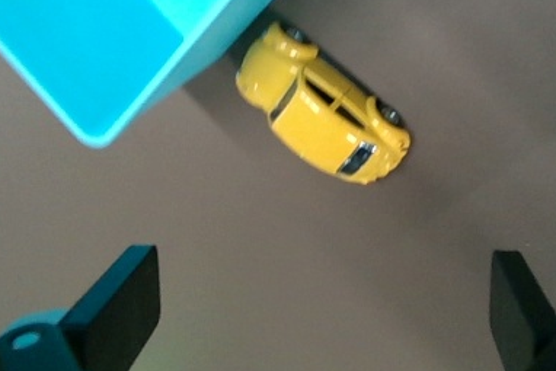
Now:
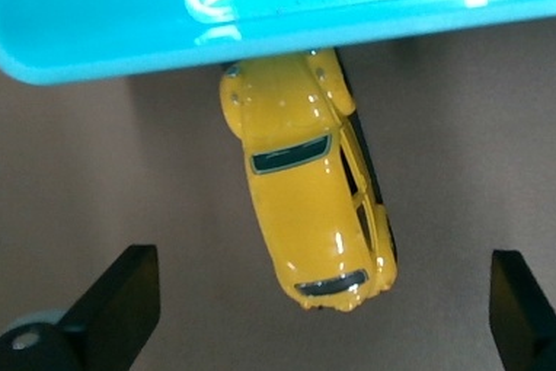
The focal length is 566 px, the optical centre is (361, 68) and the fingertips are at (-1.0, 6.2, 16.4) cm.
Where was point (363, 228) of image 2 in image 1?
[348, 119]
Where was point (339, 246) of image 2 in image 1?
[348, 136]
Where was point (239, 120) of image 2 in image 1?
[256, 96]
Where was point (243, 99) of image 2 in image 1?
[253, 85]
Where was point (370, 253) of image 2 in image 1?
[365, 130]
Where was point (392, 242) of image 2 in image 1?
[387, 116]
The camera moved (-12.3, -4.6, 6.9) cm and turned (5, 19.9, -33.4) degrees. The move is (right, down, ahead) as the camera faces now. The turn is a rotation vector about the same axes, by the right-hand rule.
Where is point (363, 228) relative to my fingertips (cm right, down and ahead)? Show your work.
In image 1: (348, 119)
Lens distortion: small
Without the rotation = (348, 119) rotated by (-5, -19.9, 33.4) degrees = (107, 96)
Disparity in x = 107 - 363 = -256 px
Pixels from centre = 107 - 361 = -254 px
Depth = (focal length × move right - pixels from centre × move ahead) / disparity = (566 × (-12.3) - (-254) × 6.9) / (-256) = (-6961.8 - (-1752.6)) / (-256) = -5209.2 / (-256) = 20.3 cm
Right of the camera = (x - centre x) × depth / focal length = (363 - 361) × 20.3 / 566 = 0.1 cm
Down from the camera = (y - centre y) × depth / focal length = (228 - 68) × 20.3 / 566 = 5.7 cm
Offset = (right, down, depth) - fingertips = (0.1, 5.7, 20.3) - (-1.0, 6.2, 16.4) = (1.1, -0.5, 3.9) cm
Would the fingertips close on that exact spot? no
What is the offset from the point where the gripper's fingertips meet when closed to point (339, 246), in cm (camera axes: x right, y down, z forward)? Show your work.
In image 1: (348, 136)
Lens distortion: small
Without the rotation = (348, 136) rotated by (-5, -19.9, 33.4) degrees = (96, 112)
Disparity in x = 96 - 339 = -243 px
Pixels from centre = 96 - 361 = -265 px
Depth = (focal length × move right - pixels from centre × move ahead) / disparity = (566 × (-12.3) - (-265) × 6.9) / (-243) = (-6961.8 - (-1828.5)) / (-243) = -5133.3 / (-243) = 21.1 cm
Right of the camera = (x - centre x) × depth / focal length = (339 - 361) × 21.1 / 566 = -0.8 cm
Down from the camera = (y - centre y) × depth / focal length = (246 - 68) × 21.1 / 566 = 6.6 cm
Offset = (right, down, depth) - fingertips = (-0.8, 6.6, 21.1) - (-1.0, 6.2, 16.4) = (0.2, 0.4, 4.7) cm
Would the fingertips close on that exact spot? no
